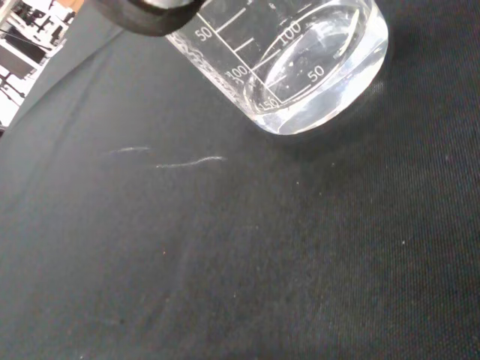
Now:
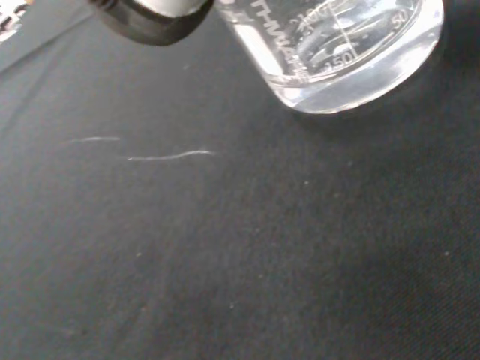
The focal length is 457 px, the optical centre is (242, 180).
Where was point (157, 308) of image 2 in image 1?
[178, 299]
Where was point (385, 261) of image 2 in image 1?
[355, 251]
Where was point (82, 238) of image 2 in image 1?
[120, 240]
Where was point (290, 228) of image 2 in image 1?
[282, 224]
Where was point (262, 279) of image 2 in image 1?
[259, 270]
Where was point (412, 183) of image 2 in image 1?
[381, 180]
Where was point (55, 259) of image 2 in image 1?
[99, 259]
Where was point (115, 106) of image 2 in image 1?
[145, 117]
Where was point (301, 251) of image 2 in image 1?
[290, 245]
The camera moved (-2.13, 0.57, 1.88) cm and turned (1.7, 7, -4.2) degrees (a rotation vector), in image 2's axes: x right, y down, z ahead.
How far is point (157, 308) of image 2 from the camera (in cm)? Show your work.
In image 1: (178, 299)
Lens distortion: small
Corrected for the turn = (178, 299) rotated by (-1.7, -7, 4.2) degrees = (110, 310)
Shift in x = 110 - 157 = -47 px
Pixels from centre = 110 - 242 = -132 px
Depth = (focal length × move right - pixels from centre × move ahead) / shift = (457 × (-2.13) - (-132) × 1.88) / (-47) = (-973.41 - (-248.16)) / (-47) = -725.25 / (-47) = 15.4 cm
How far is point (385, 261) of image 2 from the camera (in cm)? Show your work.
In image 1: (355, 251)
Lens distortion: small
Corrected for the turn = (355, 251) rotated by (-1.7, -7, 4.2) degrees = (292, 269)
Shift in x = 292 - 385 = -93 px
Pixels from centre = 292 - 242 = 50 px
Depth = (focal length × move right - pixels from centre × move ahead) / shift = (457 × (-2.13) - 50 × 1.88) / (-93) = (-973.41 - 94) / (-93) = -1067.41 / (-93) = 11.5 cm
